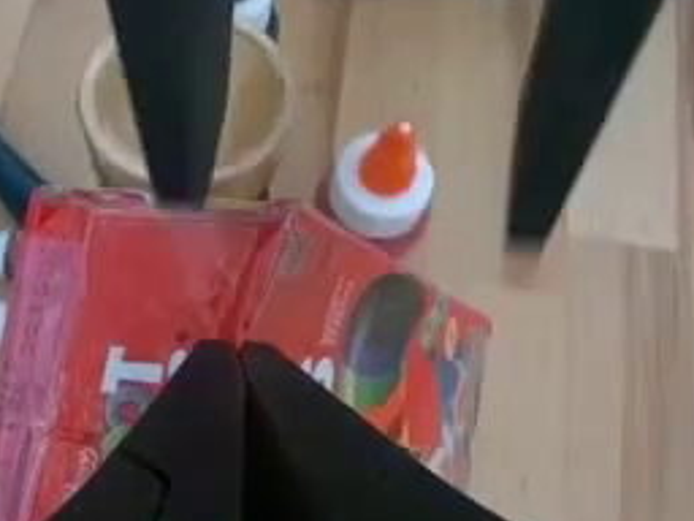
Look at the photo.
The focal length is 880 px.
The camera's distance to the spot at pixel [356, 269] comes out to 5 inches.
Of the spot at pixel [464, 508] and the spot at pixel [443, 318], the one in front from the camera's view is the spot at pixel [464, 508].
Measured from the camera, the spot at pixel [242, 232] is 5 inches away.
